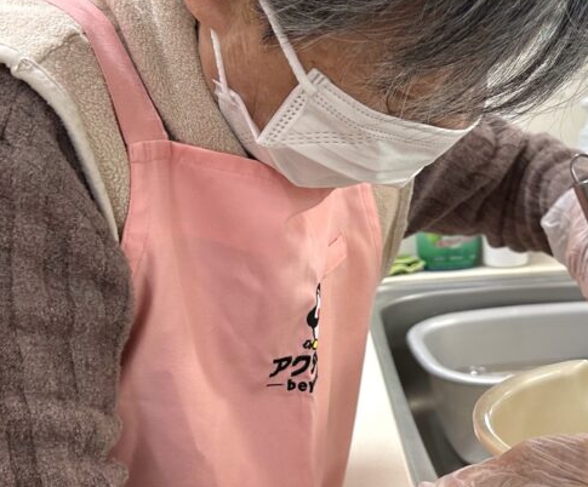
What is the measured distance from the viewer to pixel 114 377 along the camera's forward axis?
524 millimetres

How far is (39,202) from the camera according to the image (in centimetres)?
48

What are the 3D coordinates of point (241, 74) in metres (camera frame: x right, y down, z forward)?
(-0.03, -0.11, 0.57)

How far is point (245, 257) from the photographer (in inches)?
24.3

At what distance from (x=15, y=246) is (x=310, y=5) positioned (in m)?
0.21

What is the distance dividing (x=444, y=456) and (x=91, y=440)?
0.80m

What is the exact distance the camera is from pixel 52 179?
49 cm

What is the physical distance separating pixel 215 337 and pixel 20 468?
189 mm

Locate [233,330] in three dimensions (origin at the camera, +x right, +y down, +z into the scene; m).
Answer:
(-0.04, 0.06, 0.62)

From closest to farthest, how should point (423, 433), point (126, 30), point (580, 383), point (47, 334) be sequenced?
point (47, 334), point (126, 30), point (580, 383), point (423, 433)

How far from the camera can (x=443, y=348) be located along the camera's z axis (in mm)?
1369

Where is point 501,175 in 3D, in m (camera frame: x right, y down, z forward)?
(0.22, -0.07, 0.91)

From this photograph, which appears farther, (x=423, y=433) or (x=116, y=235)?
(x=423, y=433)

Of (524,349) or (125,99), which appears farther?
(524,349)

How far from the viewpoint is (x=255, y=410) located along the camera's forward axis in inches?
25.5

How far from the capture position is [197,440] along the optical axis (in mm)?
601

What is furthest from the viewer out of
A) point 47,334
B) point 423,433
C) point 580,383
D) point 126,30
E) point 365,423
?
point 423,433

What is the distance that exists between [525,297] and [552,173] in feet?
2.36

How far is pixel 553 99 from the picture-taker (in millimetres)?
566

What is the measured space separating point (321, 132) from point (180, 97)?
3.8 inches

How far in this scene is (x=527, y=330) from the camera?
1.41m

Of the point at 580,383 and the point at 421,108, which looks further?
the point at 580,383

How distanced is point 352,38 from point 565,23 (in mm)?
121
